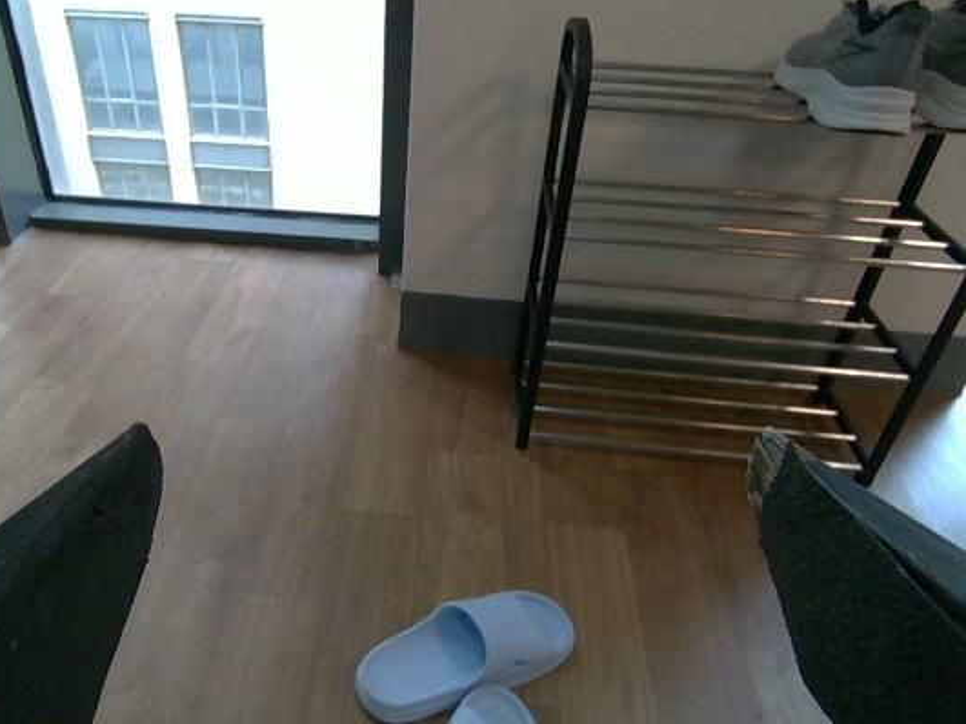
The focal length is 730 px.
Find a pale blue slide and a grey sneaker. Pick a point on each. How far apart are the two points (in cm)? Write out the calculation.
Pale blue slide: at (506, 637), depth ≈ 65.4 cm
Grey sneaker: at (854, 70), depth ≈ 64.5 cm
Offset in the image plane ≈ 59.9 cm
Depth offset = 65.4 − 64.5 = 0.9 cm
Distance = √(offset in the image plane² + depth offset²) = √(59.9² + 0.9²) = 59.9 cm
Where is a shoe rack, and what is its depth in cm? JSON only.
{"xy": [810, 364], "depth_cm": 102.5}
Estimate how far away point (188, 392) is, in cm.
102.4
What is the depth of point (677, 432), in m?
0.938
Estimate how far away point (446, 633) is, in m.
0.667
